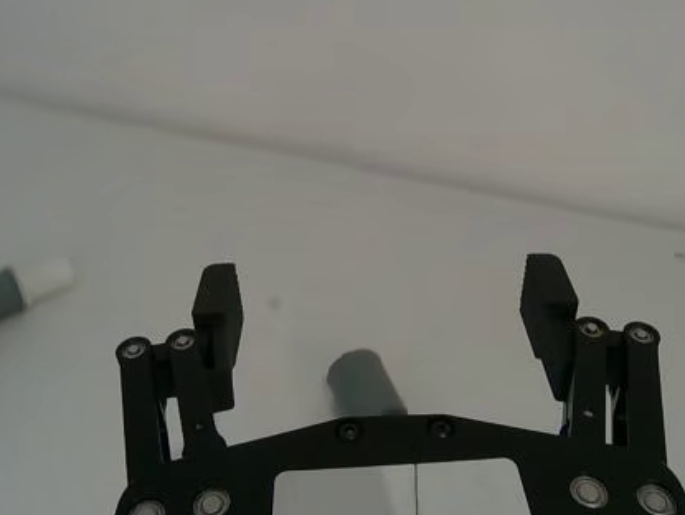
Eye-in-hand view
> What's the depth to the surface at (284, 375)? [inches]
The camera is 13.3 inches from the surface at (284, 375).
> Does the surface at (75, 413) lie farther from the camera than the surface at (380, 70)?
No.
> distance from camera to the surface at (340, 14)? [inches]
Close to 16.3 inches.
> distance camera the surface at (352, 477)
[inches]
Somewhere near 4.4 inches.
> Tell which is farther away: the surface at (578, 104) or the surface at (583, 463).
That's the surface at (578, 104).
